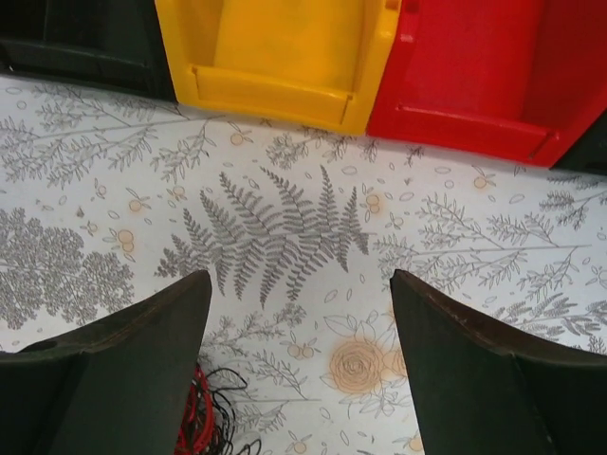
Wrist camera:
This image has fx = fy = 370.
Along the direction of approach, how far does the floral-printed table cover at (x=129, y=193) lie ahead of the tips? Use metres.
About 0.111 m.

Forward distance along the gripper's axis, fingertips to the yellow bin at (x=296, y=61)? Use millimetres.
About 177 mm.

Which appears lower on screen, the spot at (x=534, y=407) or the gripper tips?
The spot at (x=534, y=407).

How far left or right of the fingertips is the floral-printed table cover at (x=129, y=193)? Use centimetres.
Left by 12.5 cm.

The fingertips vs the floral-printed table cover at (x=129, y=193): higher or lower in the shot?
Lower.

